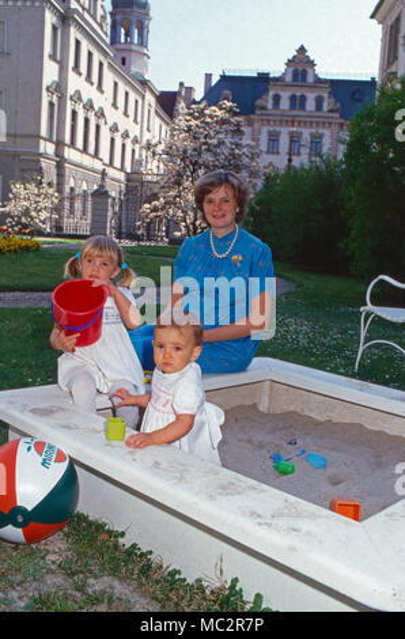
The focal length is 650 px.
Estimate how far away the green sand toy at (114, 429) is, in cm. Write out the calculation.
Edges: (115, 417), (115, 441)
Physical size ~ 10.5 cm
Apparent size = 441 - 417 = 24 px
Depth = focal length * physical size / apparent size = 650 * 10.5 / 24 = 284.4 cm
